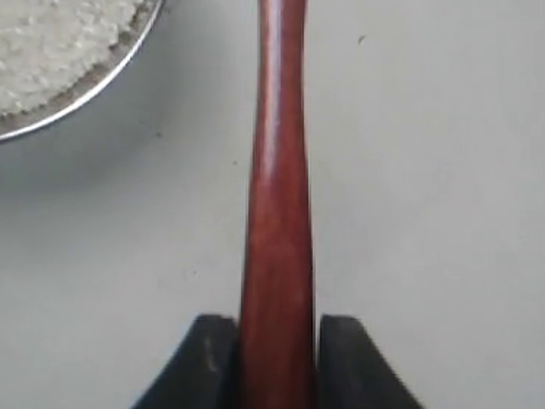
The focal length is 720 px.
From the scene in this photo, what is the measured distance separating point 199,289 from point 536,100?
207 millimetres

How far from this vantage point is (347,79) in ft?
1.093

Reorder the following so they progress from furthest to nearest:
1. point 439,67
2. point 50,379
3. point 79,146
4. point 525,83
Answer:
point 525,83 > point 439,67 > point 50,379 > point 79,146

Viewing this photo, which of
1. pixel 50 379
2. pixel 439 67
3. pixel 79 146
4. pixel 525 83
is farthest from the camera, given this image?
pixel 525 83

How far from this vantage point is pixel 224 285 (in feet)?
1.105

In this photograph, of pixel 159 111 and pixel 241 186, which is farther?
pixel 241 186

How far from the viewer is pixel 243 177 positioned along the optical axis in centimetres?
32.5

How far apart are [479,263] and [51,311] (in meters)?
0.229

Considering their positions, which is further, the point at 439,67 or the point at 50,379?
the point at 439,67

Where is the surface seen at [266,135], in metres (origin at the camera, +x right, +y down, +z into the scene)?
(-0.001, -0.011, 0.115)

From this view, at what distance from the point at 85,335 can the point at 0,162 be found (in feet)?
0.275

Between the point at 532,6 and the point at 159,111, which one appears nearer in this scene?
the point at 159,111

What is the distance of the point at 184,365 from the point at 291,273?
0.073 ft

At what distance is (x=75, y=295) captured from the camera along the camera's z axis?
0.308 metres

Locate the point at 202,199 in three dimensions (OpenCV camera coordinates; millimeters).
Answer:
(-31, -2, 320)

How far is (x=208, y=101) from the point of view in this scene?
12.13 inches

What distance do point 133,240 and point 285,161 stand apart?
0.684 feet

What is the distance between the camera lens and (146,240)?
0.314 metres

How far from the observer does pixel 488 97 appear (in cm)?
37.1

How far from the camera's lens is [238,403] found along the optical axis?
10.6 cm

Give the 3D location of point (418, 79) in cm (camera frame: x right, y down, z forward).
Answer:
(7.2, -6.1, 35.0)

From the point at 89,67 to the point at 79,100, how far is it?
15 millimetres

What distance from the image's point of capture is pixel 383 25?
0.333m
